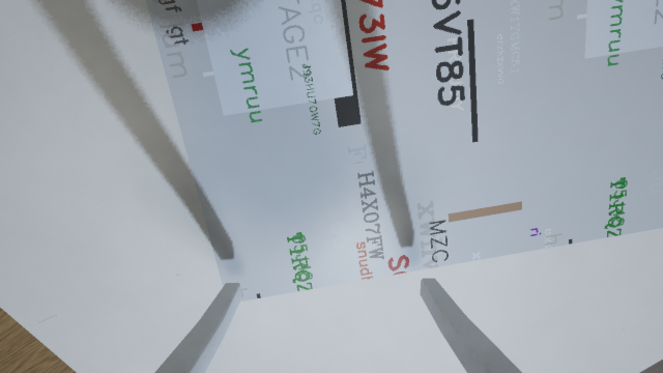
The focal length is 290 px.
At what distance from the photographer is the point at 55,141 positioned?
0.128 metres

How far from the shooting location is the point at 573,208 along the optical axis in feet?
0.493

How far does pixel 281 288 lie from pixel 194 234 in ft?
0.165

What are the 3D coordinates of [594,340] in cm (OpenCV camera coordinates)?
(15.2, 8.9, 17.0)

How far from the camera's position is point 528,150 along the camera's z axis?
0.465 ft

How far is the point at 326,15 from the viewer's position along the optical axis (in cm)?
12.3

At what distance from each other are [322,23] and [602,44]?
0.414 feet

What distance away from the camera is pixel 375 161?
0.453ft

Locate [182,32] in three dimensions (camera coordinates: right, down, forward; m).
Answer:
(-0.061, -0.063, 0.121)

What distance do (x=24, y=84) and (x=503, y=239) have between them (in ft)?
0.750

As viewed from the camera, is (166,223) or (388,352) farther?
(388,352)

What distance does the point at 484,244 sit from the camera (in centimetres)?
15.1

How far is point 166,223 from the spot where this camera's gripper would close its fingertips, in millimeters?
83

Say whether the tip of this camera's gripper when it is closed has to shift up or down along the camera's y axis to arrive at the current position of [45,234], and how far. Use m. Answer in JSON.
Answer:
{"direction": "up", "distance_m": 0.025}

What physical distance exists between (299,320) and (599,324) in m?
0.170

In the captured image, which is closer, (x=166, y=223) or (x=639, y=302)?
(x=166, y=223)

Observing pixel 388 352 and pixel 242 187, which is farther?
pixel 388 352

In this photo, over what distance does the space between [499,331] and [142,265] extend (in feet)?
0.629

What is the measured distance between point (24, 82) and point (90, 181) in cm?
4.6

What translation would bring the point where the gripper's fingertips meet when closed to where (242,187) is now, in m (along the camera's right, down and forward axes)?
(-0.041, -0.047, 0.002)

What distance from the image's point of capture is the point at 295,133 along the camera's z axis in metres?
0.133

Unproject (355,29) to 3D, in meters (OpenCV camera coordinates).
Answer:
(0.010, -0.067, 0.125)

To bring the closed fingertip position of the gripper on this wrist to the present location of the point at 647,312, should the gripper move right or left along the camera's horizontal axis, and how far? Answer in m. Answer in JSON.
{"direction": "right", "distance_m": 0.181}

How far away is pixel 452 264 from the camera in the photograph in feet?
0.503

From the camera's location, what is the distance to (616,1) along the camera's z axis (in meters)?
0.129
